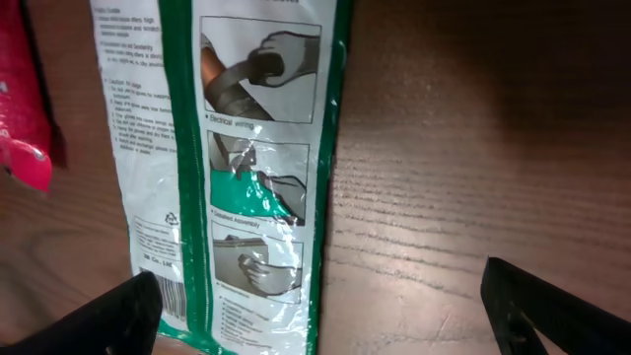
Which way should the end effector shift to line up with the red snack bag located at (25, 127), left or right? left
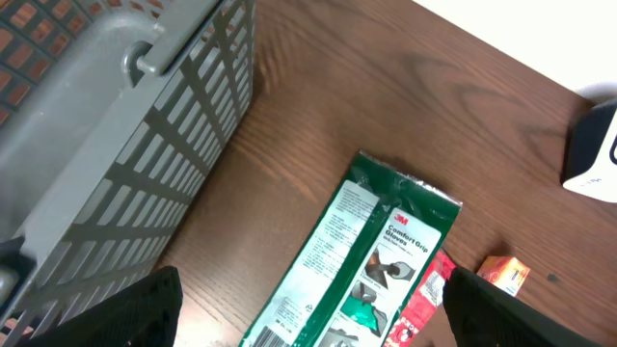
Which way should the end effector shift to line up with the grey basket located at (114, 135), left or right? left
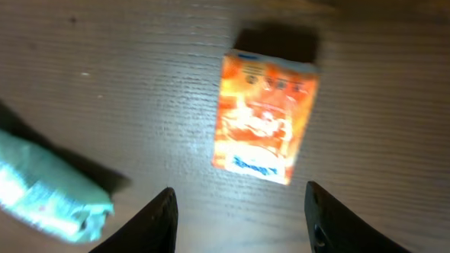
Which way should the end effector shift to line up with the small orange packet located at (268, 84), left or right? right
